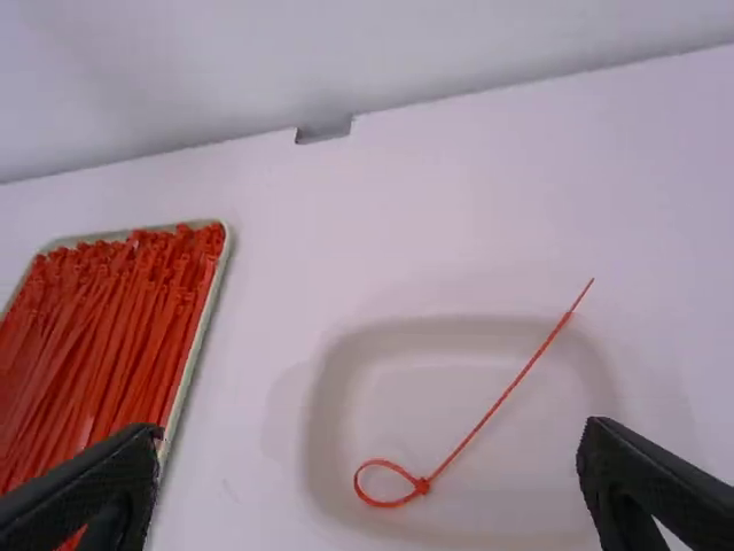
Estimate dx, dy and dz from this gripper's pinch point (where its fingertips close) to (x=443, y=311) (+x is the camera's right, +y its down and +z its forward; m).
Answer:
(0.048, -0.015, 0.201)

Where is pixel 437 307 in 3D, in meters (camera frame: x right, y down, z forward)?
(0.052, 0.020, 0.342)

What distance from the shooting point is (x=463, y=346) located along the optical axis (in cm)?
30.9

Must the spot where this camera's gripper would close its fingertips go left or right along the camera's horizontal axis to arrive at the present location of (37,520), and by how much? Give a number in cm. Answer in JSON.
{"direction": "left", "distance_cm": 4.7}

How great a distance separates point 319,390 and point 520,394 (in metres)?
0.130

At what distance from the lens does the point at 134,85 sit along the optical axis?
0.511 metres

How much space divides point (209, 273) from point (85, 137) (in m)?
0.339

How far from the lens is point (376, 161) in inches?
17.56

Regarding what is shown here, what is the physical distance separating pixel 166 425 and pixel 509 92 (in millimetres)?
431

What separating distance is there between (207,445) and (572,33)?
18.96 inches

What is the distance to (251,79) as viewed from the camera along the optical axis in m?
0.491

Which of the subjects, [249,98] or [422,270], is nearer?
[422,270]

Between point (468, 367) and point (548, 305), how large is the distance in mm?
73

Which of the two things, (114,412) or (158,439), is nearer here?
(158,439)

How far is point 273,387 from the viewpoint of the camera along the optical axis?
34.7 centimetres

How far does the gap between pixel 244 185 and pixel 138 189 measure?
0.505 feet

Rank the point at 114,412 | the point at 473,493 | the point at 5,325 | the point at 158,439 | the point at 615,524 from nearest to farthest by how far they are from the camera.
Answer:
the point at 615,524, the point at 473,493, the point at 158,439, the point at 114,412, the point at 5,325

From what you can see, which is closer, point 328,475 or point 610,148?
point 328,475

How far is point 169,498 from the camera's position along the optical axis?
323 millimetres

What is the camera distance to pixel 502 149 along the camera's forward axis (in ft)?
1.332

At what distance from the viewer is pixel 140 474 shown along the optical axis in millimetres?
88

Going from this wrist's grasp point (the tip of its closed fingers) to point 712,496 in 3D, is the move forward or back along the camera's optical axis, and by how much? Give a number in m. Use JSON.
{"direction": "back", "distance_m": 0.033}

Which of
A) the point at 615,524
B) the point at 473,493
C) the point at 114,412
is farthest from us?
the point at 114,412

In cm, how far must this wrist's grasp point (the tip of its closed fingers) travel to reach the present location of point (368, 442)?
21.8

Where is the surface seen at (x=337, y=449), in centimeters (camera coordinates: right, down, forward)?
(-2.0, 11.1, 29.7)

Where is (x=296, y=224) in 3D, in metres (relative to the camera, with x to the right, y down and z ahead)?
(-0.069, -0.054, 0.433)

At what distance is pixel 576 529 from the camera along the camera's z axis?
239mm
